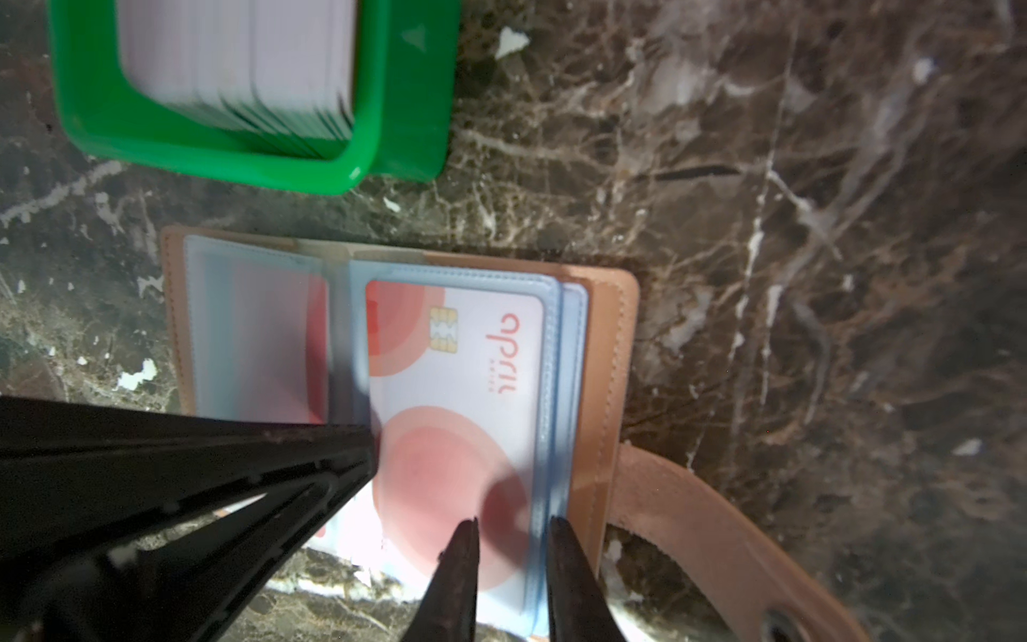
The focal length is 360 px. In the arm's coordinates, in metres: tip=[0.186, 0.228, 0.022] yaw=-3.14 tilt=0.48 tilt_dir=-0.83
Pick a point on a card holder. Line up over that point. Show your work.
Card holder: at (612, 361)
Where the gripper would land: (512, 533)
Offset right in the picture ≈ 0.023 m
Offset up in the picture ≈ 0.045 m
Picture right, in the arm's axes = (cos(yaw), sin(yaw)) = (cos(-3.14), sin(-3.14)) = (-1.000, -0.002)
Picture up, in the arm's axes = (-sin(yaw), cos(yaw)) = (0.002, -1.000)
Move = offset right × picture right + offset up × picture up = 0.023 × (-1.000, -0.002) + 0.045 × (0.002, -1.000) = (-0.023, -0.045) m
New position = tip + move = (0.186, 0.228) + (-0.023, -0.045) = (0.163, 0.183) m
Length of the move = √((-0.023)² + (-0.045)²) = 0.051 m
Lined up before the move (within 0.02 m)? 0.051 ≥ 0.02, so no
